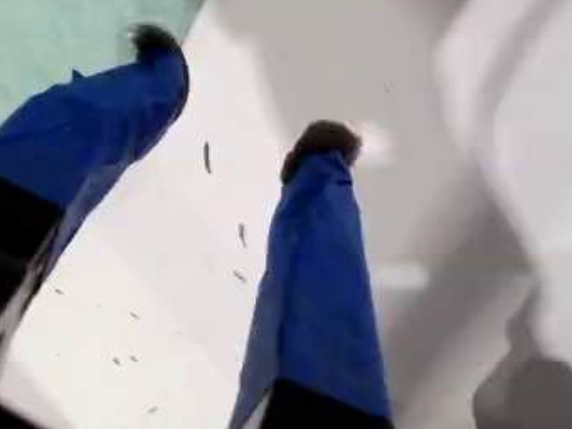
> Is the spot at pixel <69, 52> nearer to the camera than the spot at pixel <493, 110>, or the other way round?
the spot at pixel <493, 110>
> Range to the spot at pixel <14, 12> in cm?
approx. 26.2 cm
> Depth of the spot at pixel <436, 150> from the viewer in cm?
approx. 23.2 cm
